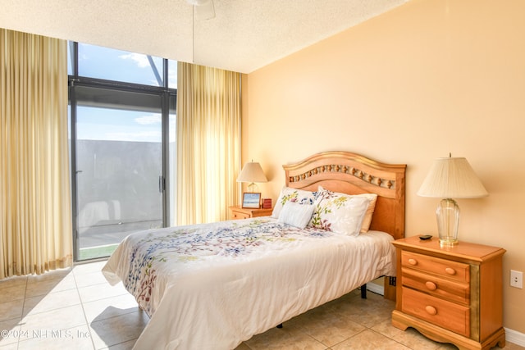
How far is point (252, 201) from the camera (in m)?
4.387
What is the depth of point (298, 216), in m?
3.188
